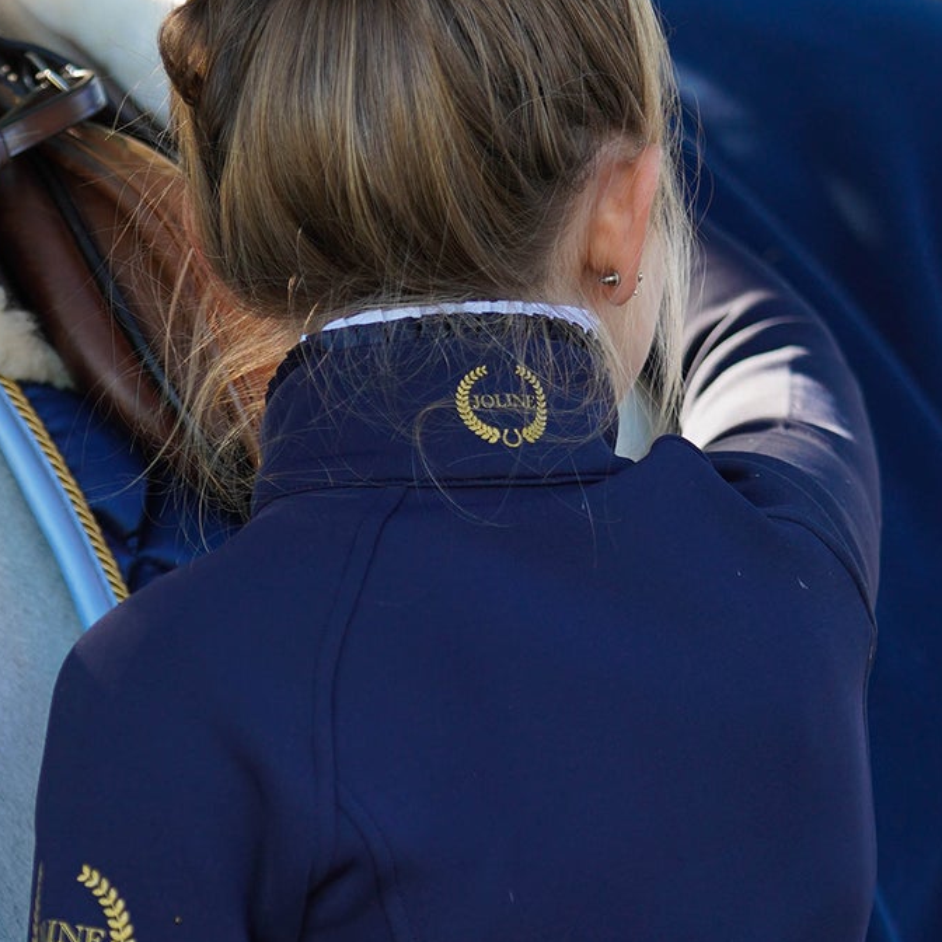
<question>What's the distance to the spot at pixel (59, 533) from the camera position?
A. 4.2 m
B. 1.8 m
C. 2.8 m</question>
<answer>B</answer>
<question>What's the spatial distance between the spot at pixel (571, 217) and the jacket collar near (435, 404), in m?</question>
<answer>0.1 m</answer>
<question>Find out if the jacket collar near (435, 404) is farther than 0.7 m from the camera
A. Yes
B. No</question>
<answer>A</answer>
